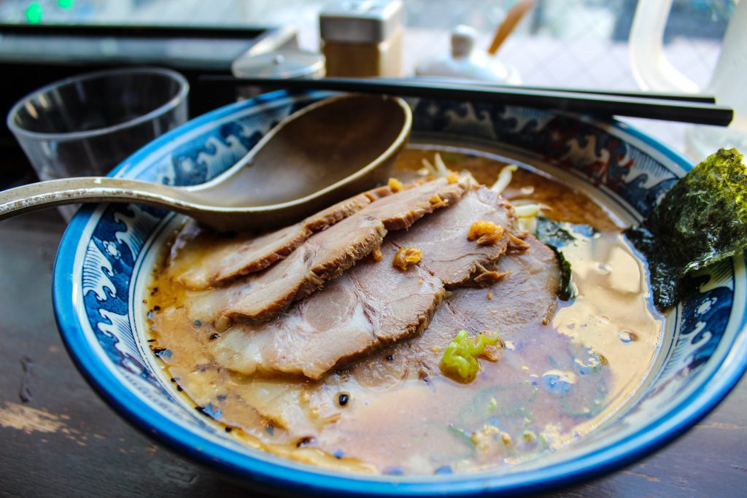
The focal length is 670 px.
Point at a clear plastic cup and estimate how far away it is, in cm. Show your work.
Pixel: (97, 120)
Edge pixels: (21, 146), (188, 87)
Apparent size = sqrt((188 - 21)^2 + (146 - 87)^2) = 177 px
Real size ≈ 8.0 cm
Depth = focal length * real size / apparent size = 670 * 8.0 / 177 = 30.3 cm
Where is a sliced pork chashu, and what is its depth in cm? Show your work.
Pixel: (427, 347)
Edge pixels: (268, 418), (558, 278)
Apparent size = sqrt((558 - 268)^2 + (418 - 278)^2) = 322 px
Real size ≈ 10.0 cm
Depth = focal length * real size / apparent size = 670 * 10.0 / 322 = 20.8 cm
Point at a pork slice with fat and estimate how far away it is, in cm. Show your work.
Pixel: (362, 305)
Edge pixels: (235, 370), (510, 215)
Apparent size = sqrt((510 - 235)^2 + (370 - 215)^2) = 316 px
Real size ≈ 9.7 cm
Depth = focal length * real size / apparent size = 670 * 9.7 / 316 = 20.6 cm
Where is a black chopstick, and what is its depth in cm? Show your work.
Pixel: (509, 97)
Edge pixels: (199, 79), (729, 112)
Apparent size = sqrt((729 - 199)^2 + (112 - 79)^2) = 531 px
Real size ≈ 20.4 cm
Depth = focal length * real size / apparent size = 670 * 20.4 / 531 = 25.7 cm
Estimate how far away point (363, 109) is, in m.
0.284
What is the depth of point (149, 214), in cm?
24.0
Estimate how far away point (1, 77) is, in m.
0.340
